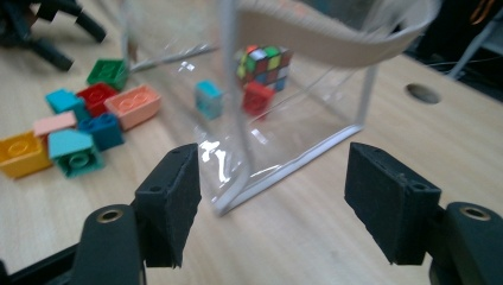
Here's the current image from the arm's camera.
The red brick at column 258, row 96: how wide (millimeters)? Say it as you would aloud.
thirty millimetres
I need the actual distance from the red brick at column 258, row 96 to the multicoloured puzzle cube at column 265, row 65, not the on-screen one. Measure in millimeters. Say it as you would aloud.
thirty-nine millimetres
